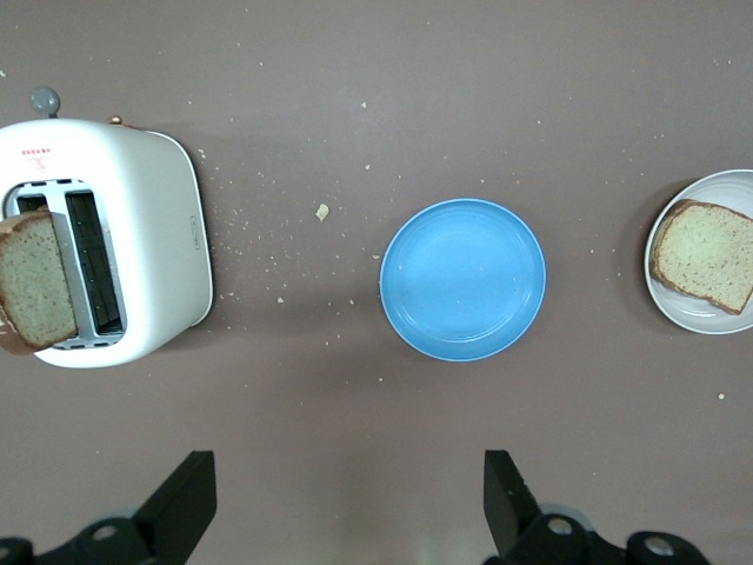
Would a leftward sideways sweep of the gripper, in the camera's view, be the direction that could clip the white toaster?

yes

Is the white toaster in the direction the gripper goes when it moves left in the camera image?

yes

